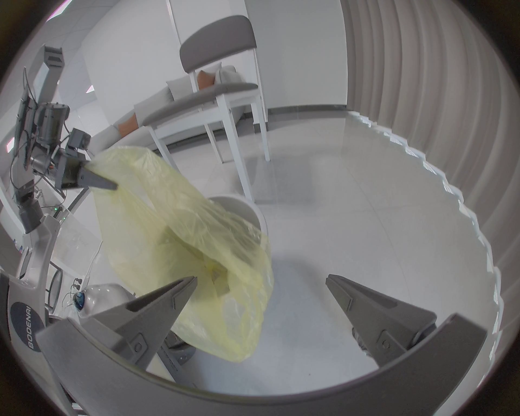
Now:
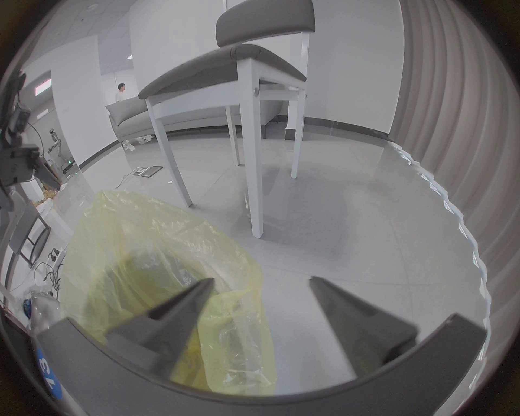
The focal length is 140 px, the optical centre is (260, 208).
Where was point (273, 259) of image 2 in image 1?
[266, 215]
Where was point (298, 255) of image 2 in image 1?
[282, 208]
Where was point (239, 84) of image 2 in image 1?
[219, 109]
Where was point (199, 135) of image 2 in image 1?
[179, 148]
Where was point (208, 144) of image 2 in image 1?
[191, 153]
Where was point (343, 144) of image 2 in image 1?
[306, 124]
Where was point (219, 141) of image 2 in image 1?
[199, 148]
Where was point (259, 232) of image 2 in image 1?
[252, 201]
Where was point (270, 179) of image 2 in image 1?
[251, 166]
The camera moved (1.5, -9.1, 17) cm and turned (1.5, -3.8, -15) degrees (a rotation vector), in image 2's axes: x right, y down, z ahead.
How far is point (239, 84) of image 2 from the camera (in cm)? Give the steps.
Match in image 1: (219, 109)
Lens distortion: too large to triangulate
Depth ≈ 17.0 cm
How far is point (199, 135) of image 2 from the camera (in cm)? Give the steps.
Match in image 1: (179, 148)
Lens distortion: too large to triangulate
Depth ≈ 136.0 cm
